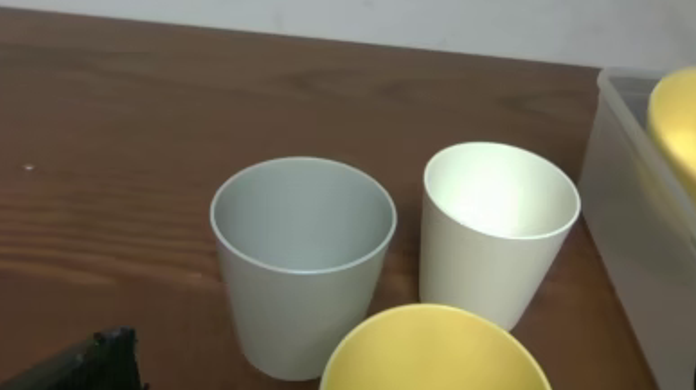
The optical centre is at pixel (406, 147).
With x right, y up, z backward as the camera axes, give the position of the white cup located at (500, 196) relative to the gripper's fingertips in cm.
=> (5.2, 0.6, -22.6)
